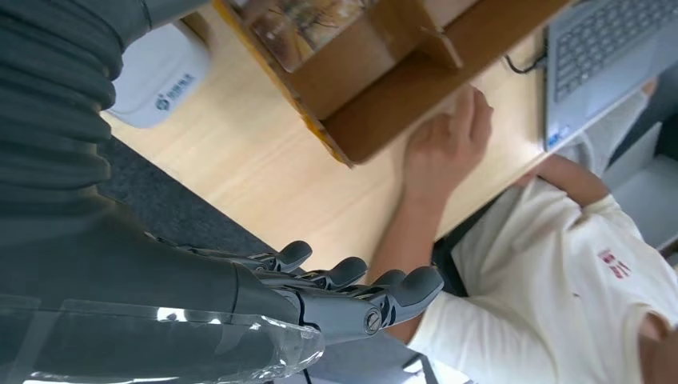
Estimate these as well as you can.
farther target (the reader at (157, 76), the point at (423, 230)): The point at (423, 230)
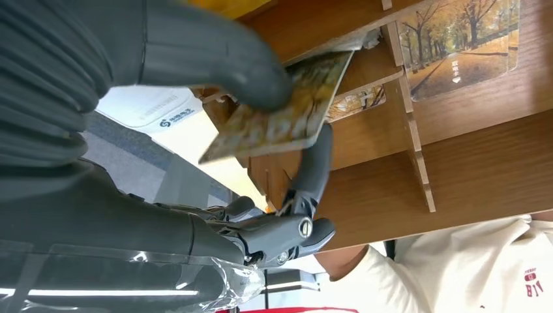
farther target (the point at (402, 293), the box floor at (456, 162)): The point at (402, 293)
